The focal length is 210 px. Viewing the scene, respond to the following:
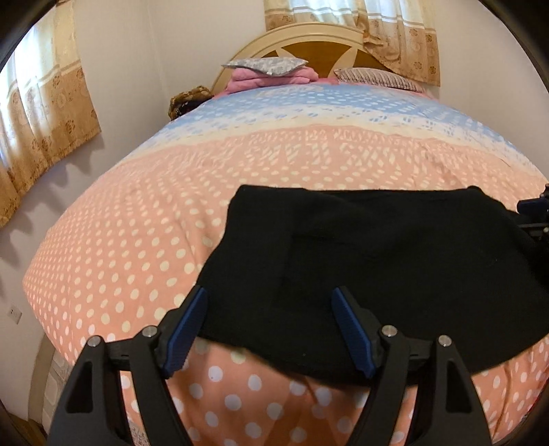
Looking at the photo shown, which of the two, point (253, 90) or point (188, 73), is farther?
point (188, 73)

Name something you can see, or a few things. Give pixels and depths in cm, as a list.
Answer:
- bedspread (144, 240): 19.3 cm

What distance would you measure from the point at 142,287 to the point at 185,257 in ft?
0.154

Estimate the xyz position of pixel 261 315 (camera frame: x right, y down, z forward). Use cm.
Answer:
(-0.4, 4.3, 10.8)

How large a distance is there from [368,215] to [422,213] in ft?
0.169

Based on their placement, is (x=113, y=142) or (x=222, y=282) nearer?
(x=222, y=282)

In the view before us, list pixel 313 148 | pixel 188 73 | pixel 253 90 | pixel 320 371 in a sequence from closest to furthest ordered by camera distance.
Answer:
pixel 320 371 < pixel 313 148 < pixel 253 90 < pixel 188 73

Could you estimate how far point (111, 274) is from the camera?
0.166 m

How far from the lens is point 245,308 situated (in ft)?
0.365

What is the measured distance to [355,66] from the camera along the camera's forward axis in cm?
116.3

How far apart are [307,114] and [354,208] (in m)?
0.380

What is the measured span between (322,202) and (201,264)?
0.103 meters

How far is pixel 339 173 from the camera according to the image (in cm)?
23.4

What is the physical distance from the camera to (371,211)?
0.482 ft

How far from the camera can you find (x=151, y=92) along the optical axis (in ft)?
4.279

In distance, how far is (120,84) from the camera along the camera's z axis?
0.957 m

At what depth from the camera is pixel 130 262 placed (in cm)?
17.4

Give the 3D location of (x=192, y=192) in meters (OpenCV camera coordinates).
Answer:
(-0.089, -0.050, 0.232)
